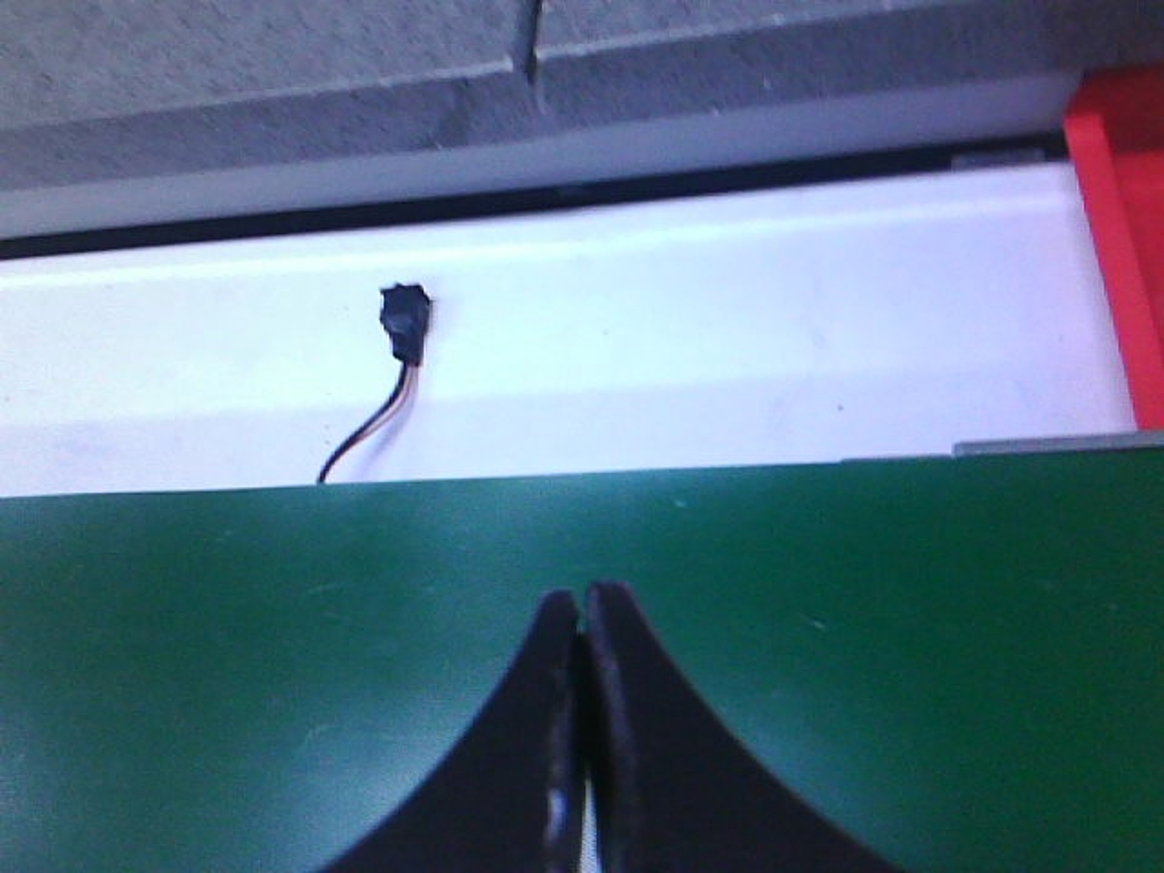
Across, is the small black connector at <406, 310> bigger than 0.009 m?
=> yes
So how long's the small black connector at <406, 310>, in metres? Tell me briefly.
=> Around 0.038 m long.
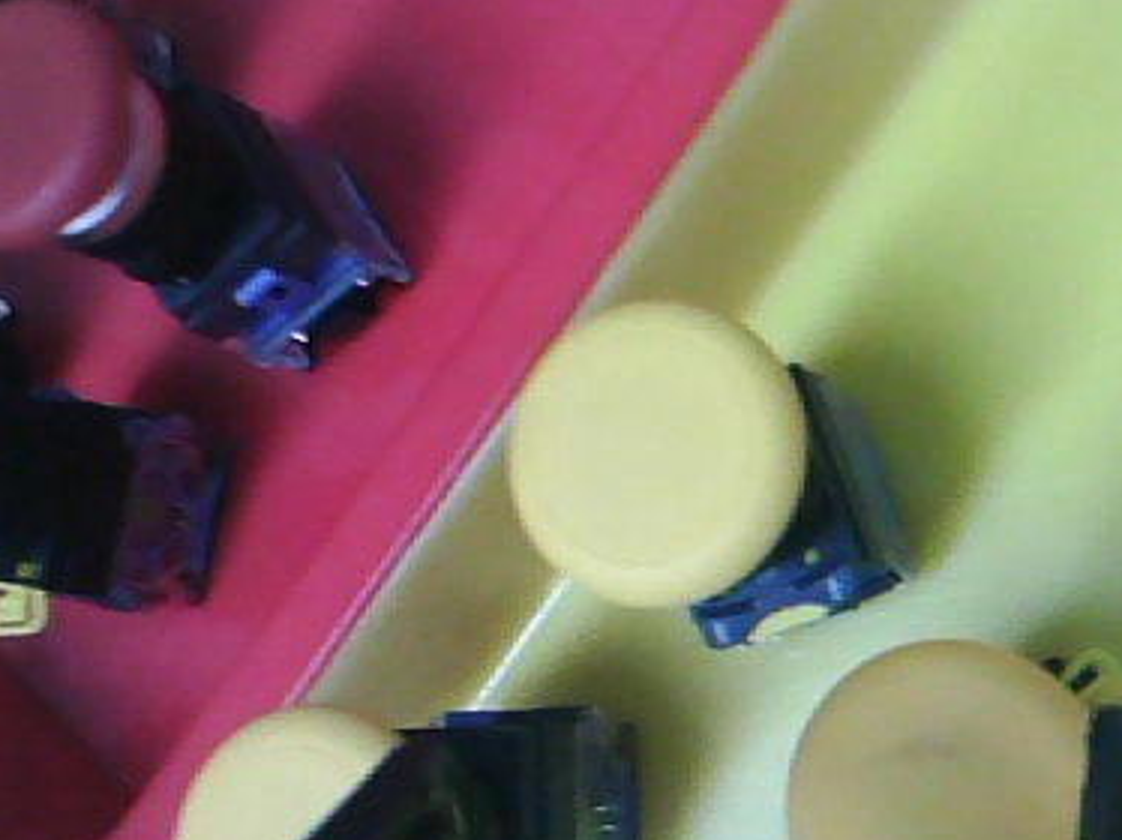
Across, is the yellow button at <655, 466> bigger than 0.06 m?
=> no
